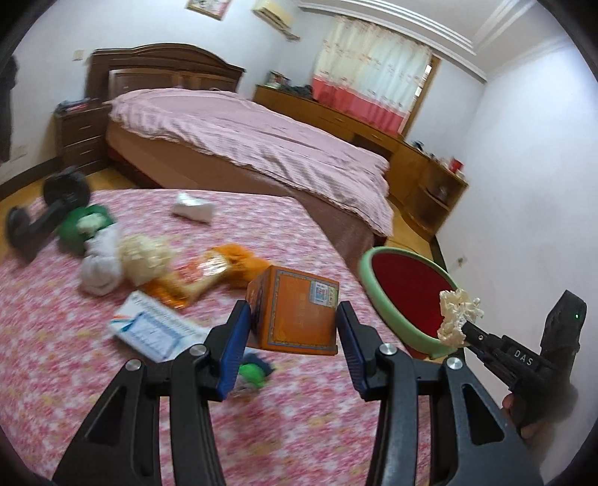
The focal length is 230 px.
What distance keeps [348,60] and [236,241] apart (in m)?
3.54

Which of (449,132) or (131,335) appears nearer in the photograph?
(131,335)

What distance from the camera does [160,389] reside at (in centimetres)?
6.1

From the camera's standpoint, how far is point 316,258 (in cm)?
35.5

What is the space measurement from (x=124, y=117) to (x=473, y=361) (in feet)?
8.11

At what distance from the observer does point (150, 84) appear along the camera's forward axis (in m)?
1.33

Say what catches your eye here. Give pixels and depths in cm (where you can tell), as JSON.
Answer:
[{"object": "cream wad", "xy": [146, 258], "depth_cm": 18.9}, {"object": "flowered table", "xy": [56, 337]}, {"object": "bed", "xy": [243, 146], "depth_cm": 94.3}, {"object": "orange cloth", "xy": [239, 258], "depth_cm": 27.1}, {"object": "green toy", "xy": [82, 228]}, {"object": "orange carton", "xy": [295, 310], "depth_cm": 10.8}]

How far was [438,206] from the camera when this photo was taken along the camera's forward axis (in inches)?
85.54

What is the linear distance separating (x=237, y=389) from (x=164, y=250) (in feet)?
0.52

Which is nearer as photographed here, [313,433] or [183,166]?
[313,433]

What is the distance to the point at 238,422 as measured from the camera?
145 mm

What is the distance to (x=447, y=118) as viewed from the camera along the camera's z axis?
2349mm

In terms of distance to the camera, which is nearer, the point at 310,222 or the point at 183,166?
the point at 310,222

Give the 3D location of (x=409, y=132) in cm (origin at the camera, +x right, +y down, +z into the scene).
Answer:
(163.6, -165.5, 271.4)

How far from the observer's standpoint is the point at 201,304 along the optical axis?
225 mm

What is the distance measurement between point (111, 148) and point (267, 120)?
4.137 feet

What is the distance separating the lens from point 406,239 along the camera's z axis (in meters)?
2.06

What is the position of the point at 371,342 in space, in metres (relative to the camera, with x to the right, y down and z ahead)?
(0.030, 0.038, 0.083)
